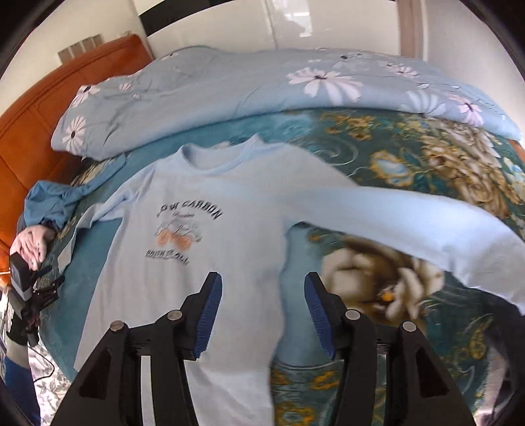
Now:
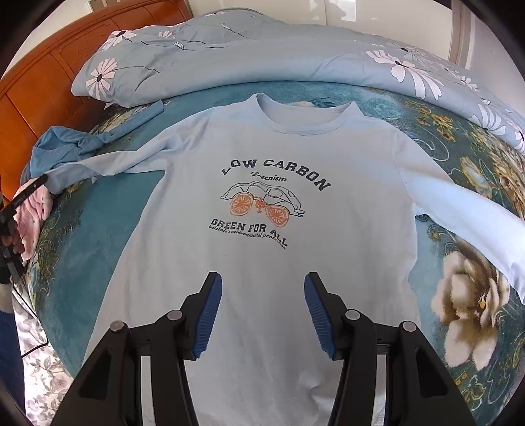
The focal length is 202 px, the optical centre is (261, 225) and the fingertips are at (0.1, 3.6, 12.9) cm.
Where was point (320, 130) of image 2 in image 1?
[226, 168]
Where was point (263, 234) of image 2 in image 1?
[172, 256]
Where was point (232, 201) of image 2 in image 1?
[159, 236]
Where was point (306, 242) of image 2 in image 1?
[201, 259]
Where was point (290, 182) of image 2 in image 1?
[196, 217]
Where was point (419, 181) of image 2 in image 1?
[298, 194]
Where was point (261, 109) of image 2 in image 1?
[186, 159]
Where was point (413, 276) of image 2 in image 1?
[282, 280]
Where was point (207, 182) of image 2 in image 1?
[147, 224]
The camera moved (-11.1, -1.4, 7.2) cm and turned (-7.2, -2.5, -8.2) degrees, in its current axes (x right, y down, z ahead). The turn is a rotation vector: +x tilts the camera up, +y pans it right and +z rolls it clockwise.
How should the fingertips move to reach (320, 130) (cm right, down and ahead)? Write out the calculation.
Same point in image 1: (226, 168)
Lens distortion: too large to triangulate
Estimated depth ≈ 24.9 cm
Right of the camera ≈ 8.1 cm
Down from the camera ≈ -13.1 cm
Offset = (right, down, depth) - fingertips = (8.1, -13.1, 24.9) - (0.1, 3.6, 12.9) = (8.0, -16.7, 12.0) cm
Is that point where the fingertips would close? no
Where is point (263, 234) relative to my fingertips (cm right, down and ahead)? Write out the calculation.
Same point in image 1: (172, 256)
Lens distortion: too large to triangulate
Estimated depth ≈ 18.8 cm
Right of the camera = (x - centre x) · depth / focal length = (263 - 261) · 18.8 / 202 = 0.2 cm
Down from the camera = (y - centre y) · depth / focal length = (234 - 225) · 18.8 / 202 = 0.8 cm
Offset = (right, down, depth) - fingertips = (0.2, 0.8, 18.8) - (0.1, 3.6, 12.9) = (0.1, -2.8, 5.9) cm
Is that point where the fingertips would close? no
